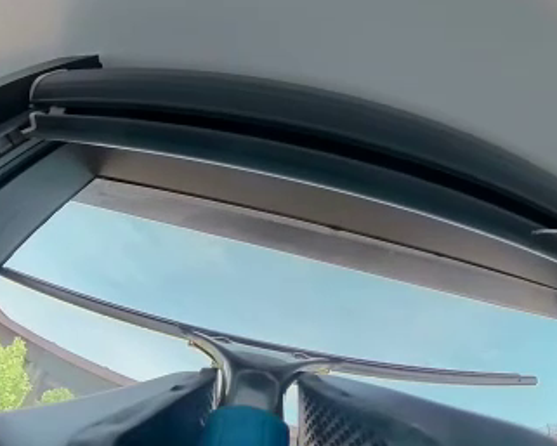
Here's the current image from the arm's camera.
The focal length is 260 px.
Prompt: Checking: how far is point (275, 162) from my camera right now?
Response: The z-distance from the camera to point (275, 162) is 14.6 centimeters.

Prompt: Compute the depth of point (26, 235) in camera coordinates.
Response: Point (26, 235) has a depth from the camera of 16.0 centimeters.

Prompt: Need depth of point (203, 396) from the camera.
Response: In this image, the depth of point (203, 396) is roughly 8.4 centimeters.

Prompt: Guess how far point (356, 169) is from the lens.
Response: The z-distance from the camera to point (356, 169) is 14.7 centimeters.

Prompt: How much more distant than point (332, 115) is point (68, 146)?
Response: Relative to the camera, point (68, 146) is deeper than point (332, 115) by 2.6 centimeters.

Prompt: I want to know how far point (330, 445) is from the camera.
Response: Point (330, 445) has a depth from the camera of 7.3 centimeters.

